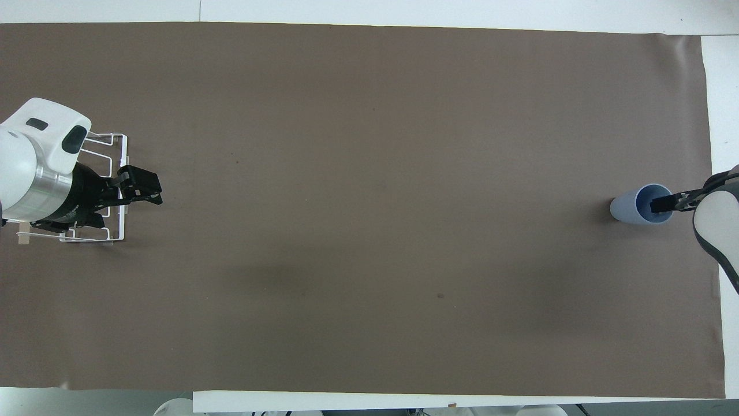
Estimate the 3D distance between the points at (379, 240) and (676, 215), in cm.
64.4
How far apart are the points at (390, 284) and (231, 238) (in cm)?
35.6
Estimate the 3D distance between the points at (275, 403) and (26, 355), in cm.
52.5
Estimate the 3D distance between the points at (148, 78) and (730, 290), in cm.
134.7
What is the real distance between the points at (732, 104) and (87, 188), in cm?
123.0
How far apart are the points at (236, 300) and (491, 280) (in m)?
0.546
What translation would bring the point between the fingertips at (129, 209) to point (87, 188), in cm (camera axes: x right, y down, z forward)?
3.5, -2.5, -13.7
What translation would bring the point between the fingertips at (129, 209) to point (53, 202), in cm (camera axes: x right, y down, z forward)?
3.1, -0.8, -18.0
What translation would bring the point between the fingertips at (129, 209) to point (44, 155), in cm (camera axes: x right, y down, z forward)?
3.6, -5.4, -19.8
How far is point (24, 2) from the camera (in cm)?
89.1
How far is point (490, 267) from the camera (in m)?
0.843
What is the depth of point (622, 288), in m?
0.841
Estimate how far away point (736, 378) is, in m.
0.818
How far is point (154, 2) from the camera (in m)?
0.890
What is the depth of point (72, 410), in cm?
156.5
